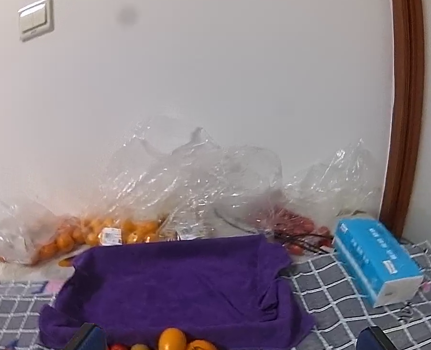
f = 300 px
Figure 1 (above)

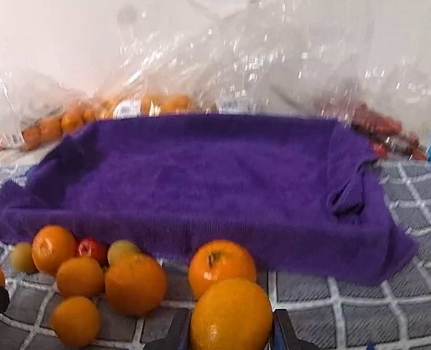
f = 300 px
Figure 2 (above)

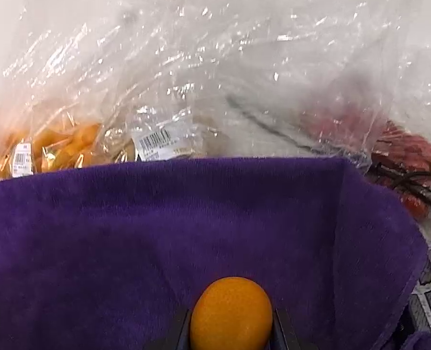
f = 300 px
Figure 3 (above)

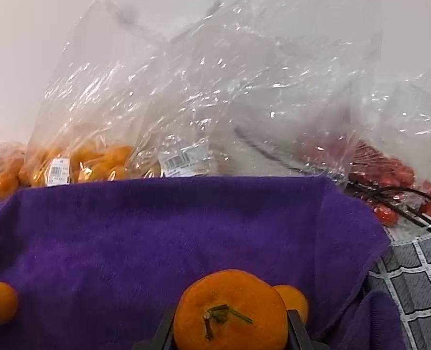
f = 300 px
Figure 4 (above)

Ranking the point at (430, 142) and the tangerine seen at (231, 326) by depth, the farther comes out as the point at (430, 142).
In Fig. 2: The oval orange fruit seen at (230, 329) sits 0.09 metres from the camera.
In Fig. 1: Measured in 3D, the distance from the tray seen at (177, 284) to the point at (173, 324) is 0.08 metres.
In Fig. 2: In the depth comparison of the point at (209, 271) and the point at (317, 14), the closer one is the point at (209, 271).
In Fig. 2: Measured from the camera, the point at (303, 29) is 0.30 metres away.
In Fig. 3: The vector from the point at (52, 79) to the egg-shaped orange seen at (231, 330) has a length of 0.28 metres.
